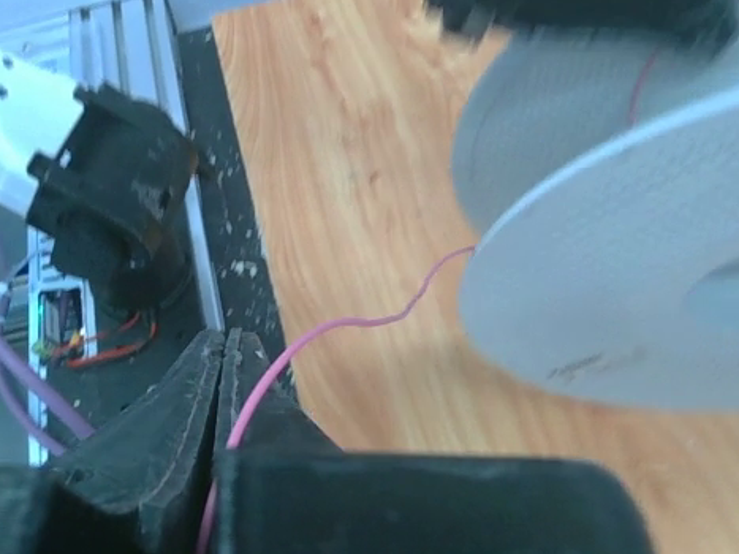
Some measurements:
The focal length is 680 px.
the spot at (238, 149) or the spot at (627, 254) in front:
spot at (627, 254)
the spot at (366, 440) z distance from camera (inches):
15.6
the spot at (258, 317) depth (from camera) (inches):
17.6
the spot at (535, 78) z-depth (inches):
9.5
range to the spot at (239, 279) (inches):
18.2
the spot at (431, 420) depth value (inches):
15.8
